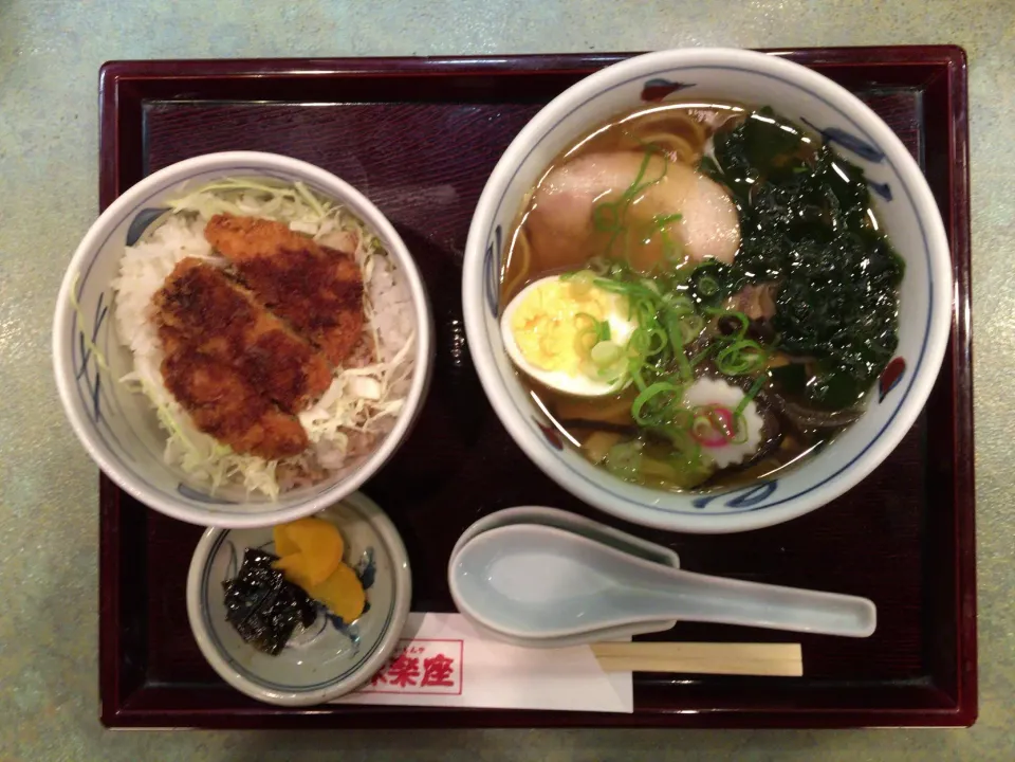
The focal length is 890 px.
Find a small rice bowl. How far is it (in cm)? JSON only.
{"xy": [350, 385], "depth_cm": 38.8}
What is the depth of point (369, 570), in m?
0.420
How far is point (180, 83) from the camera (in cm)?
41.4
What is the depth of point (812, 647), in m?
0.414
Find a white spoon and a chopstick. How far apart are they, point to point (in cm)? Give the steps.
White spoon: at (623, 591), depth ≈ 40.7 cm
Chopstick: at (701, 657), depth ≈ 40.9 cm
Difference in the image plane ≈ 4.8 cm
Depth difference = 40.9 − 40.7 = 0.2 cm
Total distance = √(difference in the image plane² + depth difference²) = √(4.8² + 0.2²) = 4.8 cm
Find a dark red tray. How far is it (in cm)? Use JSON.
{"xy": [474, 453], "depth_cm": 41.9}
